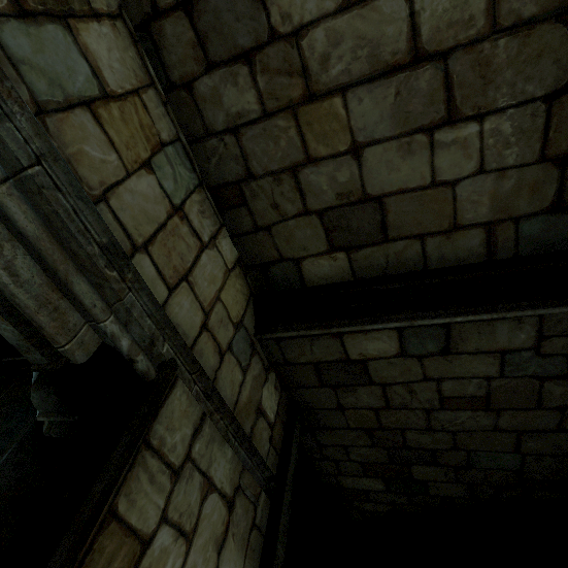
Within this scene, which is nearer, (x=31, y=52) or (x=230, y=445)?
(x=31, y=52)

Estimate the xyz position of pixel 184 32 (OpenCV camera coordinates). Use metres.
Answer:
(-0.61, -1.53, 1.91)

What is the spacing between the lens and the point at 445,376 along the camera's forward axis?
9.46 feet

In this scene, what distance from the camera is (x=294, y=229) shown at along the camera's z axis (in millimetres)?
2628

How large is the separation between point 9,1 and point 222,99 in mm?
1131

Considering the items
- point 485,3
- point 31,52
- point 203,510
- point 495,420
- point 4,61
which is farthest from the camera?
point 495,420

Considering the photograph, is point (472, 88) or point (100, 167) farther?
point (472, 88)

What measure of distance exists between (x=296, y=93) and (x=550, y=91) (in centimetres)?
140

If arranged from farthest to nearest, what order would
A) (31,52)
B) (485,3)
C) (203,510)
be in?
(203,510), (485,3), (31,52)

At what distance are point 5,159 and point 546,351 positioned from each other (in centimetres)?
337

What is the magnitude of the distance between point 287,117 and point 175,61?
2.60 feet

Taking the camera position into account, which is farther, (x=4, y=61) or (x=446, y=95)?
(x=446, y=95)

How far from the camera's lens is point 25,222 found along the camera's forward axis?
1220 mm

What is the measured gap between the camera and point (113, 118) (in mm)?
1700

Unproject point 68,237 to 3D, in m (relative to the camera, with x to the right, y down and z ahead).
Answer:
(-0.95, -0.21, 1.39)

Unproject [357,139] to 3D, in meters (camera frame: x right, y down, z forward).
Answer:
(0.47, -0.94, 2.14)

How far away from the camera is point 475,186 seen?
2201 millimetres

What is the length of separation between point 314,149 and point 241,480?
2412 millimetres

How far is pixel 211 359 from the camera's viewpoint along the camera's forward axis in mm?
2278

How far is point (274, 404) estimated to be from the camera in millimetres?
3185

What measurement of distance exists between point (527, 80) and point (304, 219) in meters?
1.50

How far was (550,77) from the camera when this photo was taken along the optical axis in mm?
1797

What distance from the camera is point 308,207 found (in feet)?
8.18
